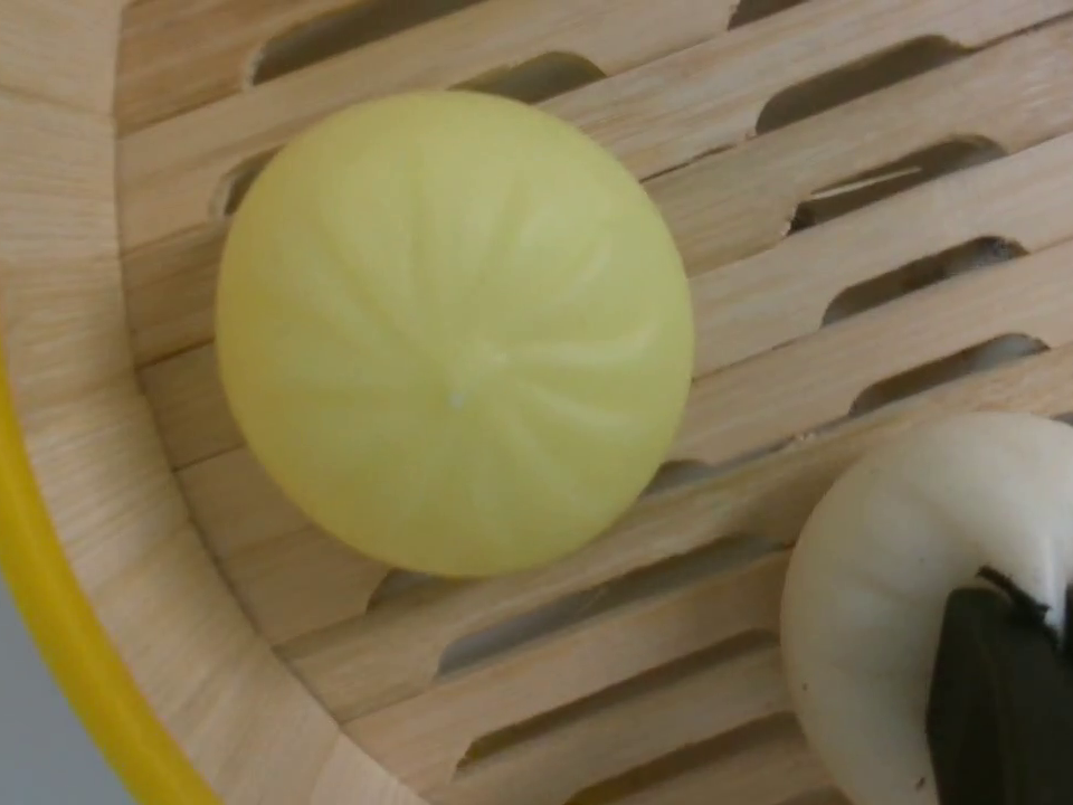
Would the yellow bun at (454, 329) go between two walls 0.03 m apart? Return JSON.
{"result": false}
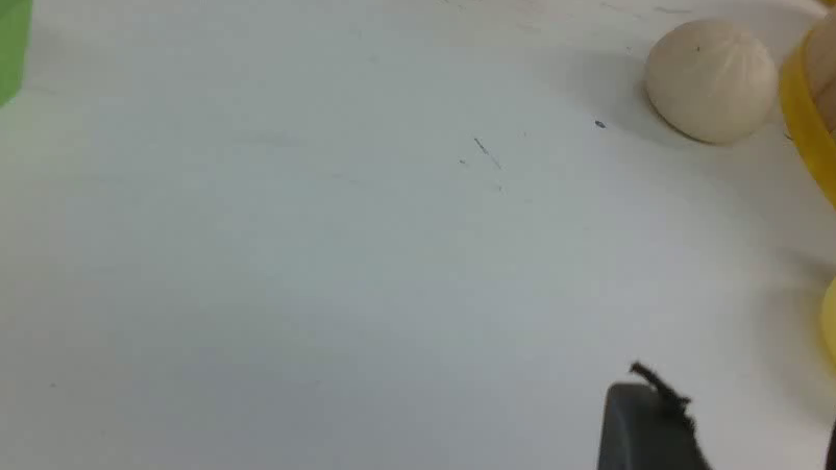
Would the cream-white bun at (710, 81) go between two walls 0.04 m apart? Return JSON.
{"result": false}
